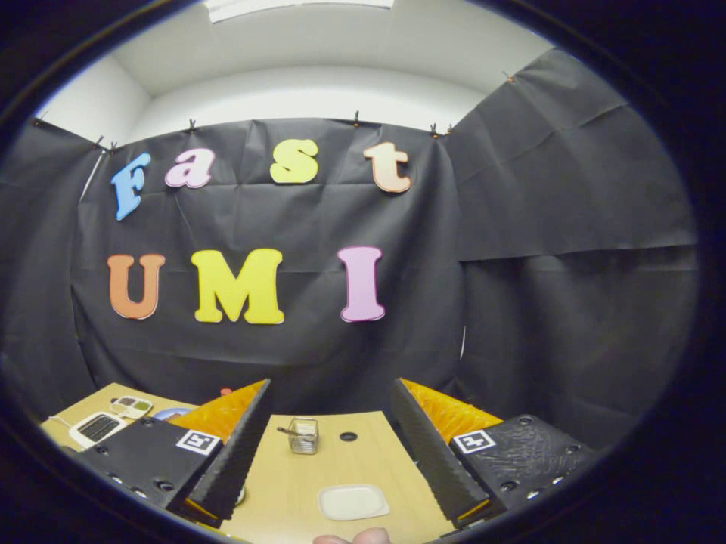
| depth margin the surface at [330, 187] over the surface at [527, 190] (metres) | 0.319 |
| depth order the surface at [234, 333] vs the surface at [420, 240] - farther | surface at [420, 240] |
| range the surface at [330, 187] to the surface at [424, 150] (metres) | 0.492 |
